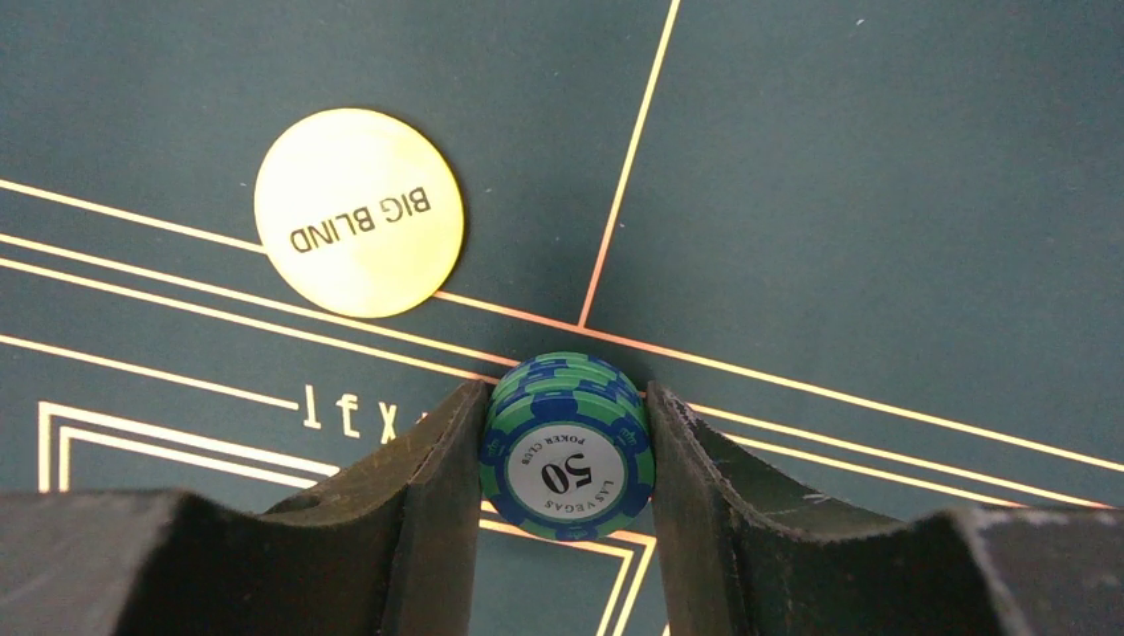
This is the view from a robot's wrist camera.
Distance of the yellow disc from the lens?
13 cm

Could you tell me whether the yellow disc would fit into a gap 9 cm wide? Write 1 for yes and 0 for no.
1

